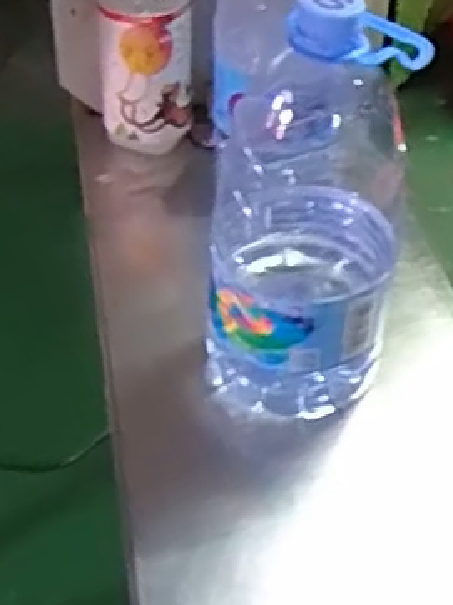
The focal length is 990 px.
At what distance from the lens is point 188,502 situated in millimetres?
548

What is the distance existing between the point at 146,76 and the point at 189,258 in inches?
6.66

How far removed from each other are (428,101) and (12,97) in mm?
1022

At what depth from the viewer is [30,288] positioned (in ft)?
5.522

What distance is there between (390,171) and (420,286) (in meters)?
0.139

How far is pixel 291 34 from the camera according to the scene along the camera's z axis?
46.5 centimetres

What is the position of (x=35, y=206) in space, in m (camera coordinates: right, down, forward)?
(-0.304, -0.157, 1.617)

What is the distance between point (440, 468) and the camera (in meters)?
0.570

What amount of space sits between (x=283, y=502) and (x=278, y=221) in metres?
0.154

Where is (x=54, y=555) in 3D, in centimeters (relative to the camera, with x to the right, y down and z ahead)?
(-20.7, 30.5, 127.7)

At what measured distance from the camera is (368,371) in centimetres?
57.6

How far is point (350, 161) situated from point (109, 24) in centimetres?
23.3

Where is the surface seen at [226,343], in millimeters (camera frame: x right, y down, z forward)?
(1, 22, 554)

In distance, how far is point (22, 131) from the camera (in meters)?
1.726

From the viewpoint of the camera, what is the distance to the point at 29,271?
1.669 meters

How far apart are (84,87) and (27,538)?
2.282ft

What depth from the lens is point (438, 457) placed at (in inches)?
22.61

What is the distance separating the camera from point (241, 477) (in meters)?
0.562
